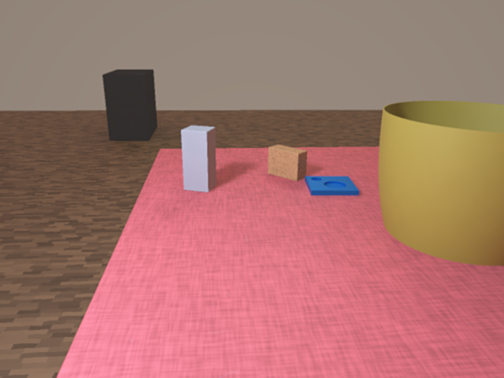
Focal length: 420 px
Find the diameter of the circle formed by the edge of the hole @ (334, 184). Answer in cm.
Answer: 3.4
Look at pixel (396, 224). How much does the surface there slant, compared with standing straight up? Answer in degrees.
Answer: 13
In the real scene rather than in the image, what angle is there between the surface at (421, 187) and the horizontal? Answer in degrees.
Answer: 84
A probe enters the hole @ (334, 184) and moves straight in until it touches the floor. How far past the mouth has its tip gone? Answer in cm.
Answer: 0.4
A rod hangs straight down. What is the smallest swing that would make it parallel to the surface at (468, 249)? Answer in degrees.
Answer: 14
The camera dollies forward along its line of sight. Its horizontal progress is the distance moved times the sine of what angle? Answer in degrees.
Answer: 70
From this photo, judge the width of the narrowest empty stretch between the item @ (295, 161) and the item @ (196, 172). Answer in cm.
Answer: 10.2
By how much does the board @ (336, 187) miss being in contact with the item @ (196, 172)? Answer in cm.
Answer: 14.1
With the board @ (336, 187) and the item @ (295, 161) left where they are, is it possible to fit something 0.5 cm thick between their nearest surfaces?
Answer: yes
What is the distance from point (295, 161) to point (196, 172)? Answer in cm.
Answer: 16.0
